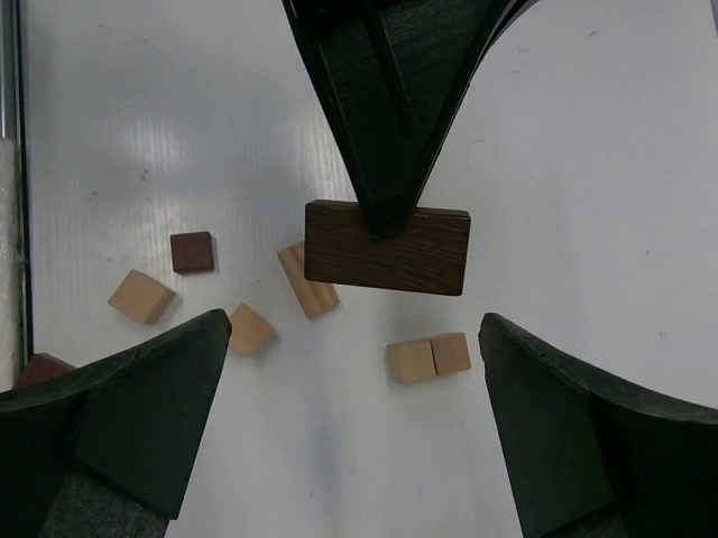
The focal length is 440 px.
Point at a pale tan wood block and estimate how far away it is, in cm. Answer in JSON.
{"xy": [252, 331], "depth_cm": 33.2}
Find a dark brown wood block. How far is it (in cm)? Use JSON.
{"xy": [422, 260], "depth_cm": 15.9}
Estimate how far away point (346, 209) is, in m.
0.159
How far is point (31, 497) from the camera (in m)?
0.066
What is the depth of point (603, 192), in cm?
44.3
